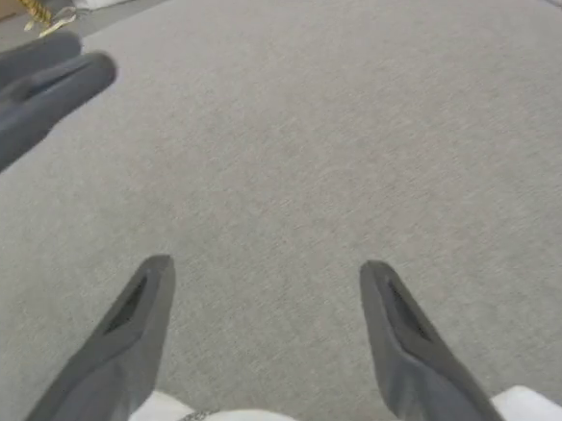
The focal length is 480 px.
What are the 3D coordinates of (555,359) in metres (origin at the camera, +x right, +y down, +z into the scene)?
(0.112, 0.061, 0.197)

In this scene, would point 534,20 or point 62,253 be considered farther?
point 534,20

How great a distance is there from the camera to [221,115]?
0.34 metres

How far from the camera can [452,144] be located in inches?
11.33

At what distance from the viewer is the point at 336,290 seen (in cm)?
23.3

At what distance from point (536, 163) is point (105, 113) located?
0.31 m

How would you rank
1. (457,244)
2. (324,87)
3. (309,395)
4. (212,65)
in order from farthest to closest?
(212,65)
(324,87)
(457,244)
(309,395)

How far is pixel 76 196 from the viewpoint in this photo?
1.047ft

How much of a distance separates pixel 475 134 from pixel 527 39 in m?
0.12

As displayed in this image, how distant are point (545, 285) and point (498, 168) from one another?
0.08 m

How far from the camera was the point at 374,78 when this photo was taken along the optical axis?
0.34 meters

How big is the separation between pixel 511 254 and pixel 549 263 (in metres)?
0.02

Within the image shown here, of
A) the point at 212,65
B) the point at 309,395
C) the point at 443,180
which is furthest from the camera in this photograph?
the point at 212,65

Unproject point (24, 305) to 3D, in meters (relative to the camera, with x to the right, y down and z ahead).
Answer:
(-0.155, 0.057, 0.271)

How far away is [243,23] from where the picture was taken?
17.30 inches

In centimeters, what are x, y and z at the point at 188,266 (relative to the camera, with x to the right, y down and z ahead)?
(-5.2, 3.2, 25.9)

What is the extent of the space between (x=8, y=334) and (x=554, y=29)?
0.43 meters

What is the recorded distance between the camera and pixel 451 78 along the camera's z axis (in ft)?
1.09

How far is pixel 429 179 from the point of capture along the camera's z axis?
271 millimetres

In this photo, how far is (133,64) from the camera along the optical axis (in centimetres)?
42.1

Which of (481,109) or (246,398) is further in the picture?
(481,109)

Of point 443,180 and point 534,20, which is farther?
point 534,20

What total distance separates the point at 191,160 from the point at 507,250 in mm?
195
